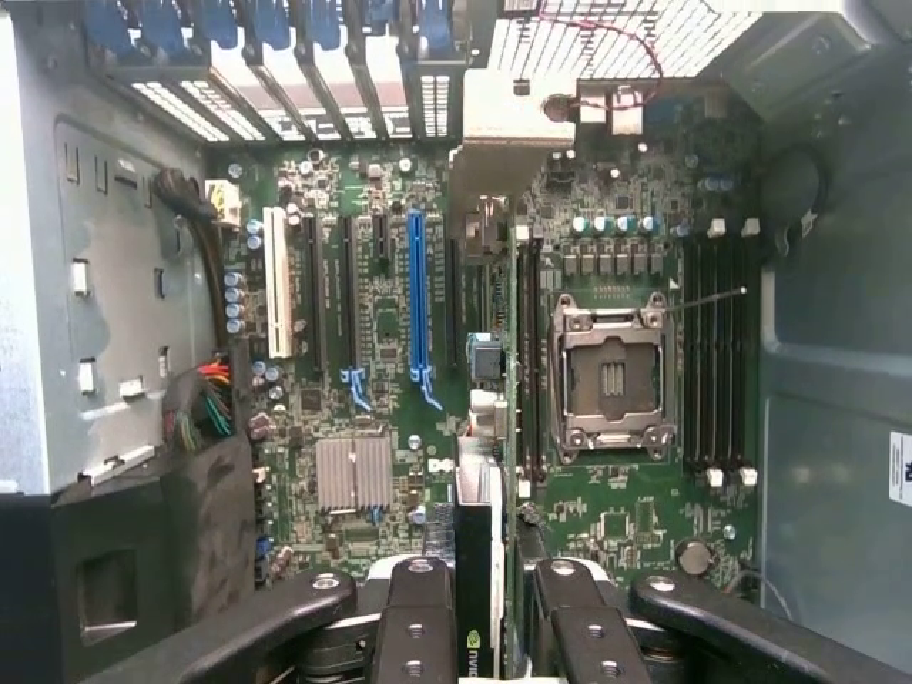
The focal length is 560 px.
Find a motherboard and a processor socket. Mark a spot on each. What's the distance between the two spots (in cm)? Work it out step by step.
Motherboard: at (622, 260), depth ≈ 33.1 cm
Processor socket: at (609, 364), depth ≈ 33.8 cm
Gap across the image ≈ 6.2 cm
Depth gap = 33.8 − 33.1 = 0.7 cm
Straight-line distance = √(gap across the image² + depth gap²) = √(6.2² + 0.7²) = 6.2 cm
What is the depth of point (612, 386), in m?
0.339
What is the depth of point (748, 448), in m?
0.342
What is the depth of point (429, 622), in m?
0.086
